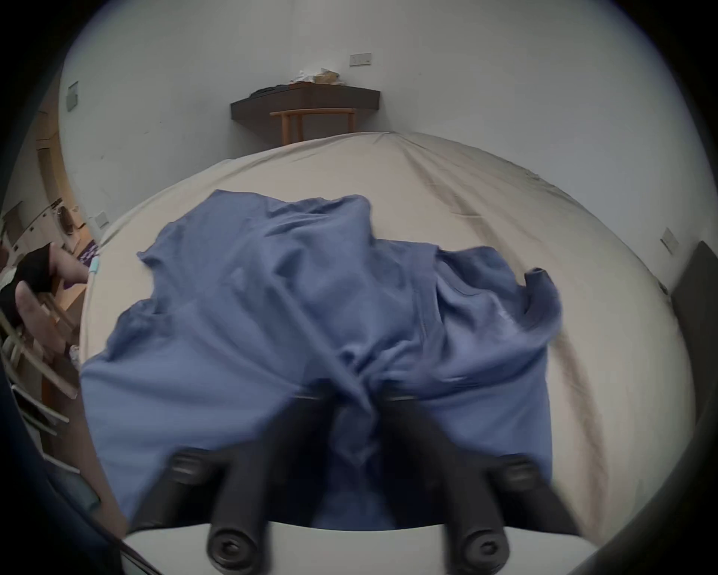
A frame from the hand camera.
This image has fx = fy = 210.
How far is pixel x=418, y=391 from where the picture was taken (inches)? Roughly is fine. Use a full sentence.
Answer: The estimated depth of pixel x=418, y=391 from the camera is 4 inches.
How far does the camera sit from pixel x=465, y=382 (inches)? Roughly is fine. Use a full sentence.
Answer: From the look of it, pixel x=465, y=382 is 4 inches from the camera.
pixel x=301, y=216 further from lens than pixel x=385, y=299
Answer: yep
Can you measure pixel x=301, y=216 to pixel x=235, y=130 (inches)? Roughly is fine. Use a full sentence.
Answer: A straight line from pixel x=301, y=216 to pixel x=235, y=130 would be 71 inches long.
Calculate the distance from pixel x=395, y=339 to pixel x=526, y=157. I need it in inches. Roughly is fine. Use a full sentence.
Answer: The actual distance between pixel x=395, y=339 and pixel x=526, y=157 is close to 50 inches.
